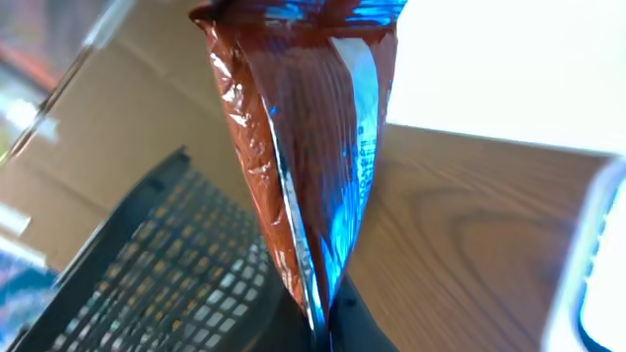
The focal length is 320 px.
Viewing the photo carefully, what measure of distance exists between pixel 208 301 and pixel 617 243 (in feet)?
1.499

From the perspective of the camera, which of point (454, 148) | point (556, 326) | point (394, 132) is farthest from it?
point (394, 132)

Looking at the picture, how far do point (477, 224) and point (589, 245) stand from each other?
8.8 cm

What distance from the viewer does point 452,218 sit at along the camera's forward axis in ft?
1.050

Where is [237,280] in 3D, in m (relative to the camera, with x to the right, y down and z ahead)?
(-0.115, 0.158, 0.482)

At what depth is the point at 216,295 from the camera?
0.467 metres

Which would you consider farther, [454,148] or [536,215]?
[454,148]

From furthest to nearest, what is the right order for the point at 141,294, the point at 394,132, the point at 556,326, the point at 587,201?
the point at 394,132
the point at 141,294
the point at 587,201
the point at 556,326

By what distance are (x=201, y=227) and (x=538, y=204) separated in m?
0.417

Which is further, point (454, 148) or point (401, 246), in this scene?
point (454, 148)

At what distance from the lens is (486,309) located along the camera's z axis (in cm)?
23.6

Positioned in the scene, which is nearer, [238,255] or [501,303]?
[501,303]

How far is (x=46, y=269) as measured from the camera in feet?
2.807

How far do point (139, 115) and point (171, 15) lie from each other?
26.4cm

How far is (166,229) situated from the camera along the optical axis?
44.3 centimetres

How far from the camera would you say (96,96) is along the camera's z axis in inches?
31.03

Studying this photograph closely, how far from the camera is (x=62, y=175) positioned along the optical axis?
2.681 ft

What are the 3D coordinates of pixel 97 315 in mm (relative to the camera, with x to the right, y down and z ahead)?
(-297, 191, 434)

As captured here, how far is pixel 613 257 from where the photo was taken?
194 mm

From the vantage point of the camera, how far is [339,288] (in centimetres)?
7.7

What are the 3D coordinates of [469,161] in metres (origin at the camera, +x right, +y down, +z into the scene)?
(0.174, -0.016, 0.354)

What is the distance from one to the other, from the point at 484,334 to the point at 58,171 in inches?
38.71

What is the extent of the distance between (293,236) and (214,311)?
0.463 m
